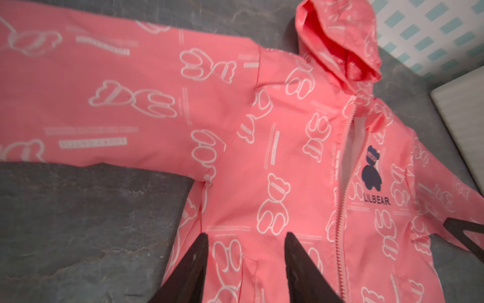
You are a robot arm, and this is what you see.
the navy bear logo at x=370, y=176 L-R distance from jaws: Right by 0.208 meters.
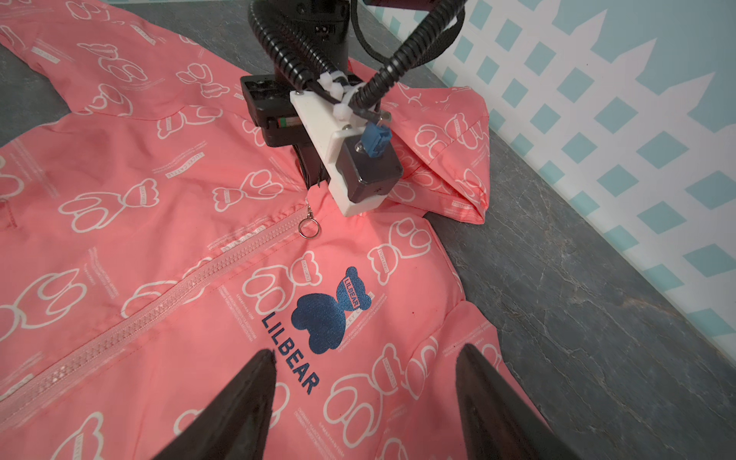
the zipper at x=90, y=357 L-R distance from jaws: Left by 0.188 meters.
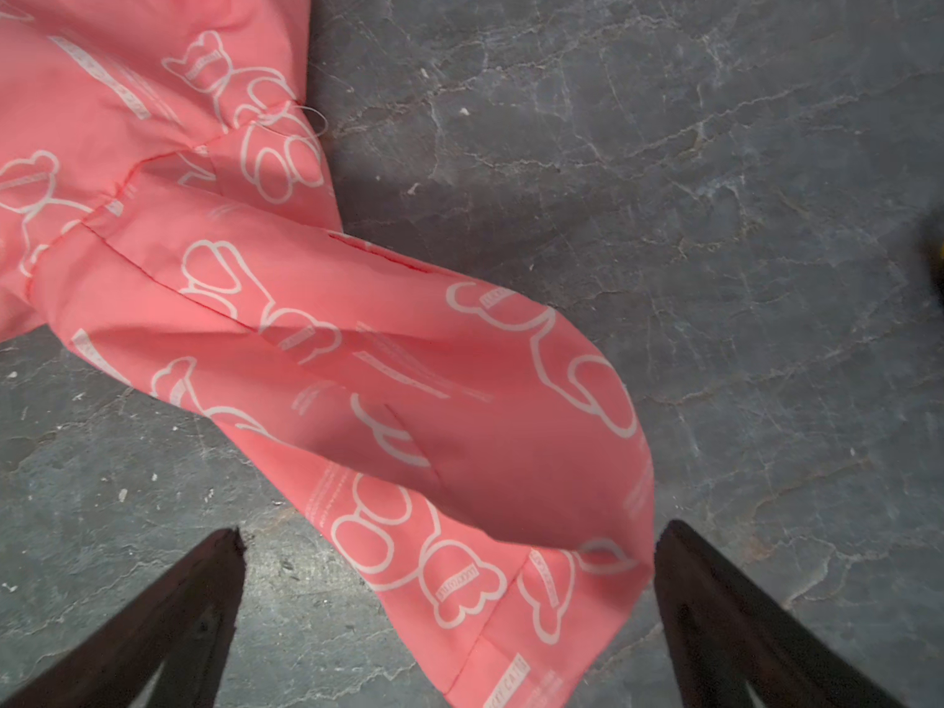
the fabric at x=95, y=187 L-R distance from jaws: Left by 0.152 meters.
